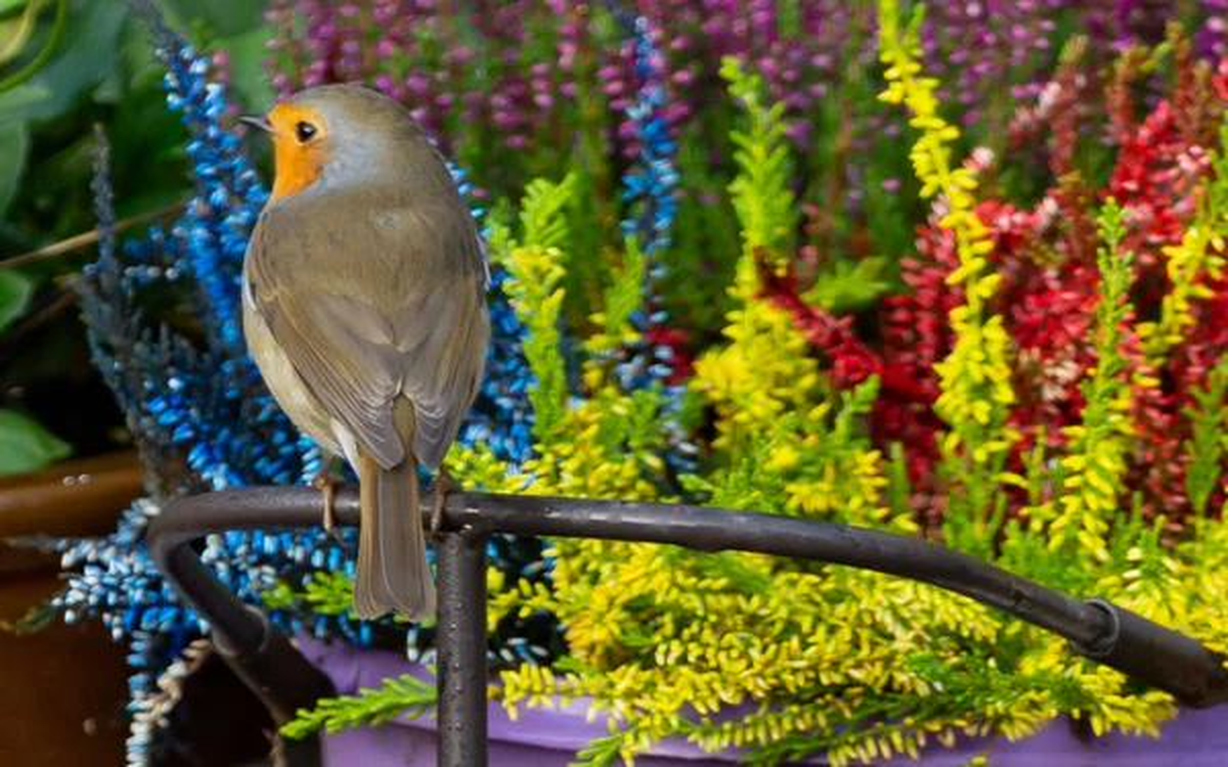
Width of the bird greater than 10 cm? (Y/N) N.
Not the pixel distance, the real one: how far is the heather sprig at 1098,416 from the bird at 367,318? Around 17.1 cm.
